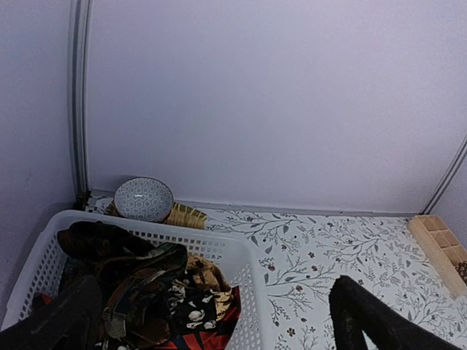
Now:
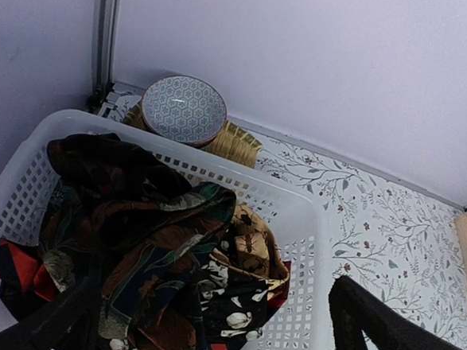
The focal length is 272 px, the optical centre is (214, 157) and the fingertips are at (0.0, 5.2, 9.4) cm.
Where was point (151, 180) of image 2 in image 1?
[128, 248]
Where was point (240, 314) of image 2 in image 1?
[196, 311]
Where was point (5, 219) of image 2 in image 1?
[36, 282]
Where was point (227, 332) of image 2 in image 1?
[190, 324]
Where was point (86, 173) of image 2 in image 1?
[87, 244]
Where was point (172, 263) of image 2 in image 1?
[146, 285]
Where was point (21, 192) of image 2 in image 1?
[44, 265]
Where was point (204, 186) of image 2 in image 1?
[162, 244]
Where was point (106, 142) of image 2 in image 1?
[96, 225]
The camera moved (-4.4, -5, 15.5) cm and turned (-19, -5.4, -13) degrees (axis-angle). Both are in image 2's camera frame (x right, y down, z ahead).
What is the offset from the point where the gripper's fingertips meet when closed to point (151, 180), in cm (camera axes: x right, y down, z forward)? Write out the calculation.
In image 1: (128, 248)
Lens distortion: too large to triangulate
Depth by eye ≈ 25.2 cm
Right of the camera ≈ -6.0 cm
Down from the camera ≈ 2.2 cm
Offset = (right, down, depth) - fingertips = (-6.0, 2.2, 25.2) - (0.0, 5.2, 9.4) = (-6.0, -3.0, 15.8) cm
Between the fingers? no
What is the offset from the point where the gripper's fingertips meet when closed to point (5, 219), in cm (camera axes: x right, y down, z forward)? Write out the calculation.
In image 1: (36, 282)
Lens distortion: too large to triangulate
Depth by eye ≈ 20.3 cm
Right of the camera ≈ -20.1 cm
Down from the camera ≈ 6.0 cm
Offset = (right, down, depth) - fingertips = (-20.1, 6.0, 20.3) - (0.0, 5.2, 9.4) = (-20.1, 0.8, 10.9) cm
Between the fingers? no
